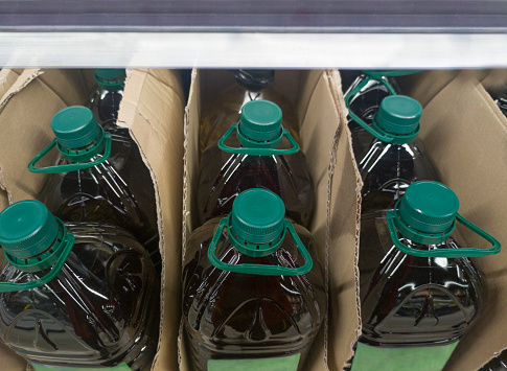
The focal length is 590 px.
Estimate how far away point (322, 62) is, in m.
0.47
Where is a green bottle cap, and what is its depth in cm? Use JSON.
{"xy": [429, 207], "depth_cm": 48.3}
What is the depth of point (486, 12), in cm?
46.7
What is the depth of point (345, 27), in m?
0.47
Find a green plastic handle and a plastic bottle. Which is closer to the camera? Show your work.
Green plastic handle: pixel (444, 251), depth ≈ 48.7 cm
Plastic bottle: pixel (97, 179), depth ≈ 57.6 cm
Depths: 48.7 < 57.6
Closer: green plastic handle
